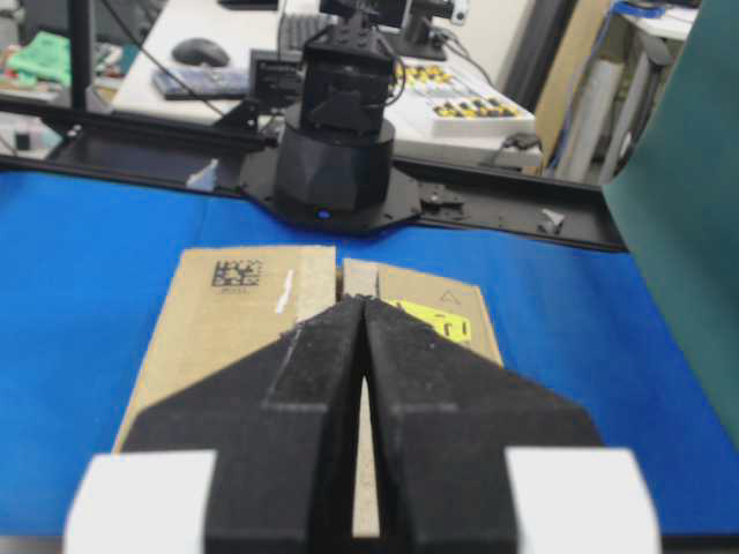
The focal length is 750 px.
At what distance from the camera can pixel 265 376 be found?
0.353 feet

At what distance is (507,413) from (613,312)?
67.2 centimetres

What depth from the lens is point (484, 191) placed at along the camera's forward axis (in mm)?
915

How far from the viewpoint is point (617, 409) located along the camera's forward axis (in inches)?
23.76

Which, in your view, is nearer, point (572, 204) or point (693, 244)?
point (693, 244)

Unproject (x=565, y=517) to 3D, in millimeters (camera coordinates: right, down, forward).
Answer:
(21, 24, 79)

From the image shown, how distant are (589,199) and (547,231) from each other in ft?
0.369

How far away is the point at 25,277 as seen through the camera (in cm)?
61.3

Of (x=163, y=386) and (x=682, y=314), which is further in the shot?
(x=682, y=314)

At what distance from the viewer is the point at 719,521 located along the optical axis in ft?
1.704

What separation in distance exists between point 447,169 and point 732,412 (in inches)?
17.46

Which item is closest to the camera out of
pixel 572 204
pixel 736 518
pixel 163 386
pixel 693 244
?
pixel 163 386

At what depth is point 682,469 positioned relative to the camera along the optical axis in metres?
0.557

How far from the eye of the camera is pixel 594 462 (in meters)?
0.083

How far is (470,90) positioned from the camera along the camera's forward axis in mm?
1294

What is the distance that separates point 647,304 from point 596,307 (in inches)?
2.50

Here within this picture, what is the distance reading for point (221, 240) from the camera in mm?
715

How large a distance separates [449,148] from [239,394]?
101.7 centimetres

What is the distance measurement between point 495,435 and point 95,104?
960mm

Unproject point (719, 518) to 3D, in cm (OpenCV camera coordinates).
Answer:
(24.8, 16.2, 52.1)

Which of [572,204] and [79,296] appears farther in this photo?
[572,204]

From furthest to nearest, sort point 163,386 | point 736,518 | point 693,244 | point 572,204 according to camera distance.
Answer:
point 572,204
point 693,244
point 736,518
point 163,386

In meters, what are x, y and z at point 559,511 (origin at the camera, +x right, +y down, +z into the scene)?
(0.021, 0.024, 0.079)
